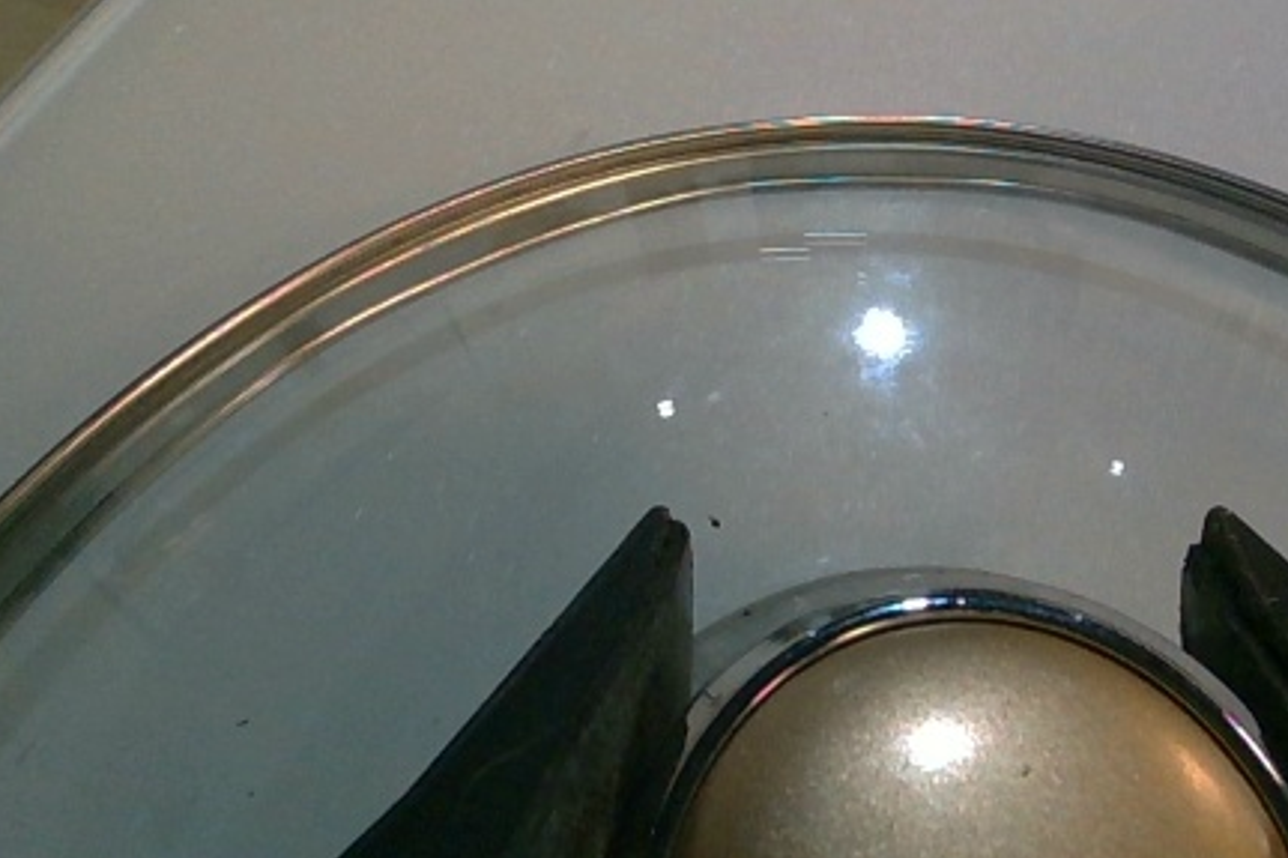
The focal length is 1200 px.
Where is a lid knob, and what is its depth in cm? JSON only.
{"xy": [993, 823], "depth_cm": 7.3}
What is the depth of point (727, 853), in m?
0.07
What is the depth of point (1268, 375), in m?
0.17
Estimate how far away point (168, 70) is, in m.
0.21
